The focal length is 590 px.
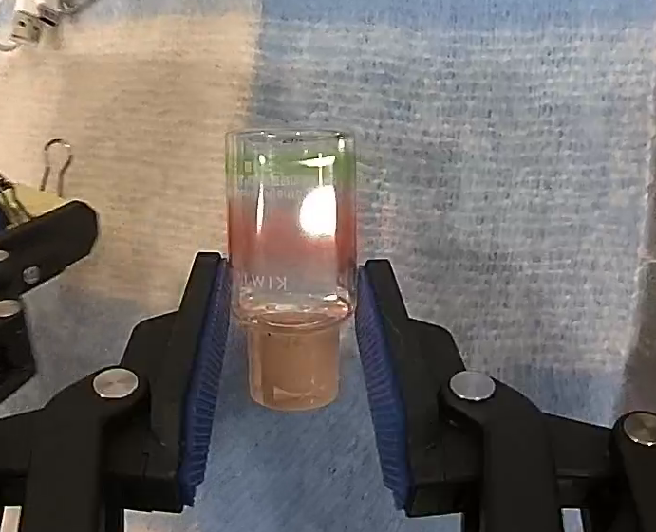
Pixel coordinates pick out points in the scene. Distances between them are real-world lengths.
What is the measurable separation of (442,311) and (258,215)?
0.08 m

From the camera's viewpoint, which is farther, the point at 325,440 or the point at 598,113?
the point at 325,440

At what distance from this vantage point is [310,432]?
0.616 ft

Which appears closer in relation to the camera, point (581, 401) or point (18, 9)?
point (581, 401)

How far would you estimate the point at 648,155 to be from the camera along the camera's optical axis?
15.2 cm

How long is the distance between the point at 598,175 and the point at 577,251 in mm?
23

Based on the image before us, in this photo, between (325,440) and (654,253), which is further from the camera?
(325,440)

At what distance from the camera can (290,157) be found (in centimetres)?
11.6

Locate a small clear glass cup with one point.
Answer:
(291, 256)

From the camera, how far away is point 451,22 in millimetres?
162

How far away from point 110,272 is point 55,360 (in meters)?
0.05

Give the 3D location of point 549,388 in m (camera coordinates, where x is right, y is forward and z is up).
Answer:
(0.066, 0.166, -0.040)

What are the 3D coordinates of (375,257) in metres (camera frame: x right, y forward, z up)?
(0.014, 0.176, 0.002)

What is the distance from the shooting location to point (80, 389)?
78mm

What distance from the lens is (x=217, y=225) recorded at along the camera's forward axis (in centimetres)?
18.8

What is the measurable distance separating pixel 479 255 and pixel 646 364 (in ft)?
0.21

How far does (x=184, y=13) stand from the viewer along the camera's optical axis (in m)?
0.18

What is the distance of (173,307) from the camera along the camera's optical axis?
0.20 metres
